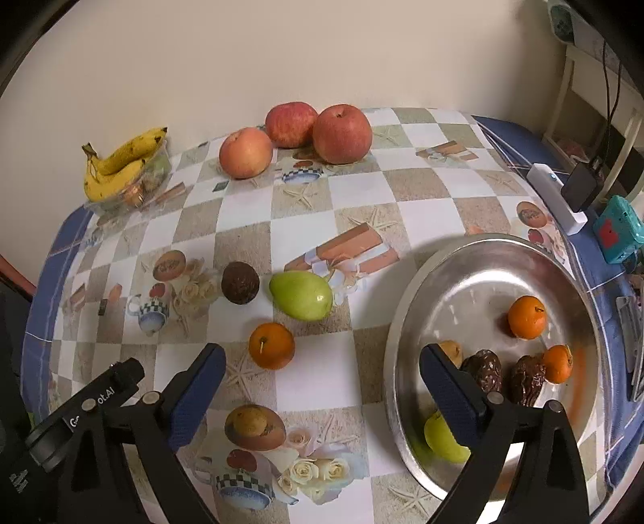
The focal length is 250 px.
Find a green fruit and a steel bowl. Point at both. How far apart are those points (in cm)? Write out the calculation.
Green fruit: at (300, 293), depth ≈ 18.3 cm
Steel bowl: at (459, 297), depth ≈ 19.6 cm
Offset across the image ≈ 13.9 cm
Depth offset = 19.6 - 18.3 = 1.3 cm
Distance = sqrt(offset across the image^2 + depth offset^2) = sqrt(13.9^2 + 1.3^2) = 14.0 cm
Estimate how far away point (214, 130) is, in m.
0.373
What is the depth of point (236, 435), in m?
0.166
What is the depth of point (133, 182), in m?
0.290
